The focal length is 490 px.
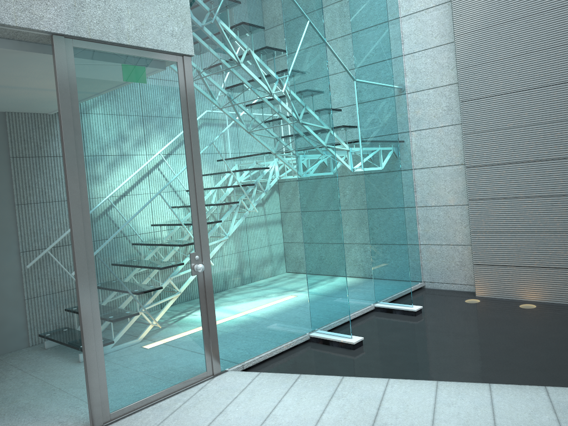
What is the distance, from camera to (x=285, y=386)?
9.44 ft

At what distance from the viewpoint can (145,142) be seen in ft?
9.40

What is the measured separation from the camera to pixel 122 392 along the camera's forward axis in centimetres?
268

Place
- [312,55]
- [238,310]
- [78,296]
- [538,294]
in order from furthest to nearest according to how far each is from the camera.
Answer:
[538,294] → [312,55] → [238,310] → [78,296]

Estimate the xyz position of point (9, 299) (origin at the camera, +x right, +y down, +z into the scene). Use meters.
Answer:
(-2.29, 0.86, 4.10)

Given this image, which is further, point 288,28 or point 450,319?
point 450,319

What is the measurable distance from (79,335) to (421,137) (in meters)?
3.75

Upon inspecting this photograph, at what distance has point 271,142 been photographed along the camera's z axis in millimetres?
3649

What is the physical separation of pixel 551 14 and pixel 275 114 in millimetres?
2502

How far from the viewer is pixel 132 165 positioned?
2.80 m

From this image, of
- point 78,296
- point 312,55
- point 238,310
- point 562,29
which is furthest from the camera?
point 562,29

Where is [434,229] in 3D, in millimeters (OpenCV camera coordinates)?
(1573, 355, 5136)

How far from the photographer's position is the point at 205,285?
312 cm

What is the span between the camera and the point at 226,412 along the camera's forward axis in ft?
8.57

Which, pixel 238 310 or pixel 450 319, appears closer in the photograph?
pixel 238 310

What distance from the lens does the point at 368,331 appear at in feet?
13.0

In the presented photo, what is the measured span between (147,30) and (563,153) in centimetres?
343

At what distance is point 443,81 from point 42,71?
3.66m

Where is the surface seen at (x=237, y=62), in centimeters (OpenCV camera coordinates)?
(-32, -93, 344)

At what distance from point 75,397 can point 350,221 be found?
2.51m

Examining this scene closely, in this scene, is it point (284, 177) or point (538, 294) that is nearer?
point (284, 177)

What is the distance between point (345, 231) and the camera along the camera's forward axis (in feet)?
14.1

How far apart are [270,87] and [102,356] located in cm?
215
